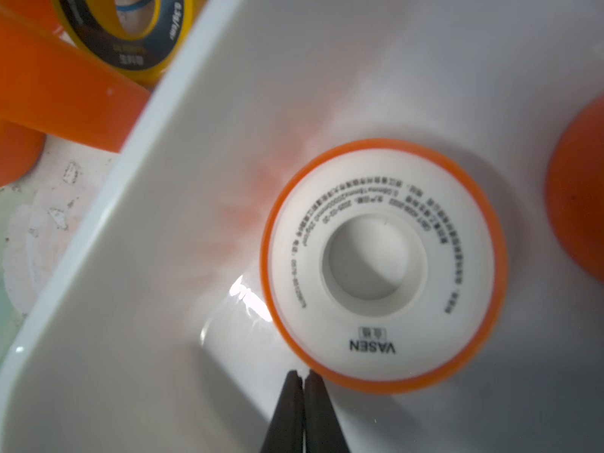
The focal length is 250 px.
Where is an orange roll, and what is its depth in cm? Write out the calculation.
Pixel: (2, 65)
Endpoints: (10, 120), (46, 32)
Size in the image = sqrt((46 - 10)**2 + (120 - 32)**2) = 95 px
Actual size ~ 2.6 cm
Depth = focal length * actual size / size in the image = 250 * 2.6 / 95 = 6.8 cm
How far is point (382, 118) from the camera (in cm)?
9.8
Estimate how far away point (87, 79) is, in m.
0.083
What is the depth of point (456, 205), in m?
0.073
